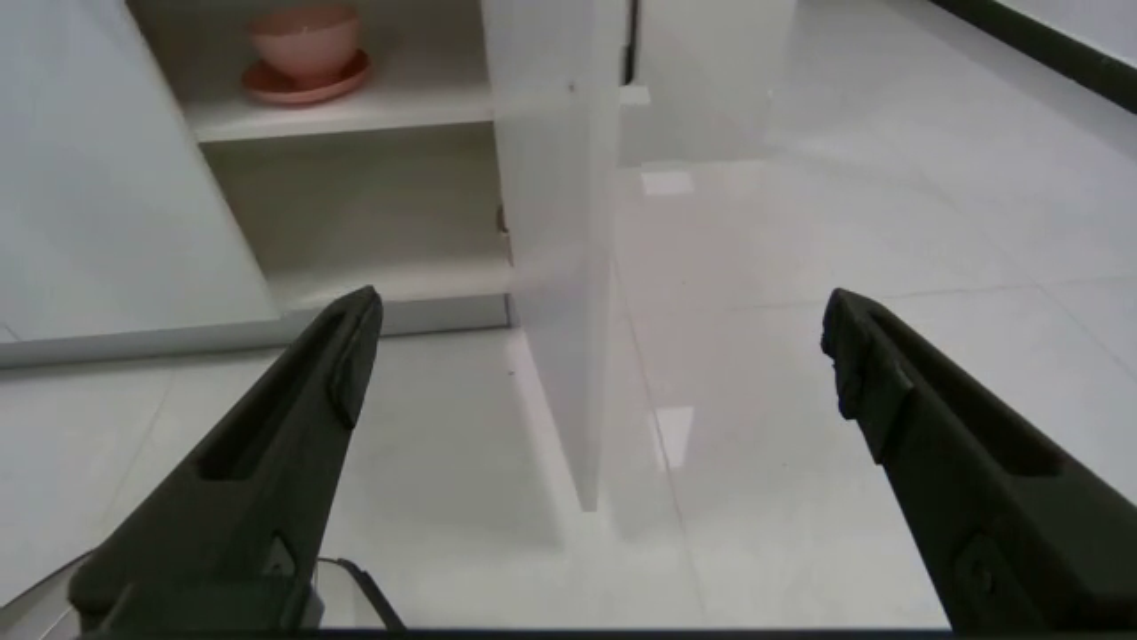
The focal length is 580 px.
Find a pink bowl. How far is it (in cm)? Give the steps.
Pixel: (306, 36)
Edges: (258, 51), (356, 41)
Span in the image = √((356 - 258)² + (51 - 41)²) = 99 px
Real span ≈ 11.9 cm
Depth = focal length · real span / span in the image = 580 · 11.9 / 99 = 69.7 cm
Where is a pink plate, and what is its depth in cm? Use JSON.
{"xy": [270, 86], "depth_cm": 73.1}
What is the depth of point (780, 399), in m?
0.86
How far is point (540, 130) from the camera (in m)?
0.45
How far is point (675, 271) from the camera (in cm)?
105.0
